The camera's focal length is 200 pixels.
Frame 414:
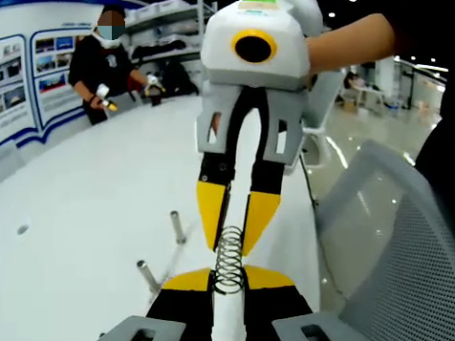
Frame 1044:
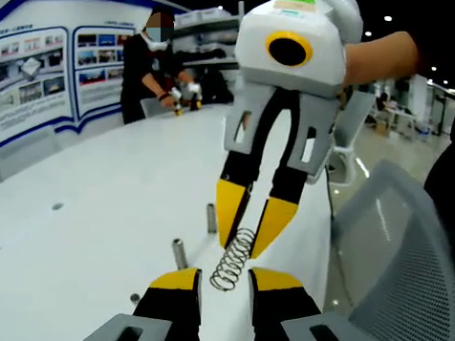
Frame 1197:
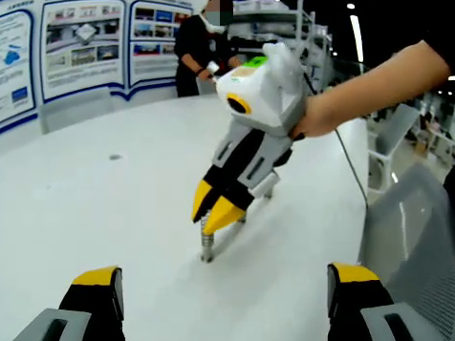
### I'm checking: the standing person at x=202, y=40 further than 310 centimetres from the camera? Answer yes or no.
no

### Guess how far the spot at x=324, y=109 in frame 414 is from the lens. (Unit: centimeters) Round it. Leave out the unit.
100

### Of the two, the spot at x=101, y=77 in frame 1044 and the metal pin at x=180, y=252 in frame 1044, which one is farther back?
spot at x=101, y=77 in frame 1044

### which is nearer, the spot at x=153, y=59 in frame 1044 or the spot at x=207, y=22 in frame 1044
spot at x=153, y=59 in frame 1044

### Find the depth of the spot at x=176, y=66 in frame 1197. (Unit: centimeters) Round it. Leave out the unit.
239

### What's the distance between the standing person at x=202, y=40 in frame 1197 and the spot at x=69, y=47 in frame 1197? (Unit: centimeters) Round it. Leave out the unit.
135

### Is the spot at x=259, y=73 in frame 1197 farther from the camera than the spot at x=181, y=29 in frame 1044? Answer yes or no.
no

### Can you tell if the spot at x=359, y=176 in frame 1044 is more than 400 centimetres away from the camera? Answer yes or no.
no

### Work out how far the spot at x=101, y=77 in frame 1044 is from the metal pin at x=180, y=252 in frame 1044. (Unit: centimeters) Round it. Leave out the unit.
249

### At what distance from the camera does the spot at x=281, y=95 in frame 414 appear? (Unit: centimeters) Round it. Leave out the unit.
14

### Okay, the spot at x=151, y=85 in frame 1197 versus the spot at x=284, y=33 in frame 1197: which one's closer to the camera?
spot at x=151, y=85 in frame 1197

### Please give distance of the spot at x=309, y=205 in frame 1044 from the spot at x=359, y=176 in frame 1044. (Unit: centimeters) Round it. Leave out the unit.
200

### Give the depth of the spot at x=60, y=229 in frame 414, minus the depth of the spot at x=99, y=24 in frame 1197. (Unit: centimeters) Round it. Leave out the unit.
-106

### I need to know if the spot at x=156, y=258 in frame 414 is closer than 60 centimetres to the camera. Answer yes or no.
yes

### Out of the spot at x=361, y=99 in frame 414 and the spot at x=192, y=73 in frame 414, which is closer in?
spot at x=192, y=73 in frame 414

